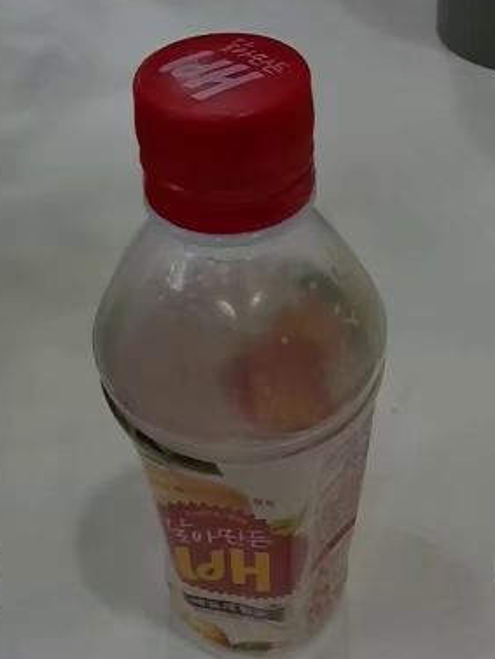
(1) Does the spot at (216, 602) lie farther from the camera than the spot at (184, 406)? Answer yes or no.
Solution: Yes.
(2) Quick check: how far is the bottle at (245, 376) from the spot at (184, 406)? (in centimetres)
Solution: 1.4 cm.
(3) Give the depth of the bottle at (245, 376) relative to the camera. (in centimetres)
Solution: 13.6 cm.
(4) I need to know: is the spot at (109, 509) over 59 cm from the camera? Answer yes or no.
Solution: No.
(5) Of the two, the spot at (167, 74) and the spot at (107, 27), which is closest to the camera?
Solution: The spot at (167, 74).
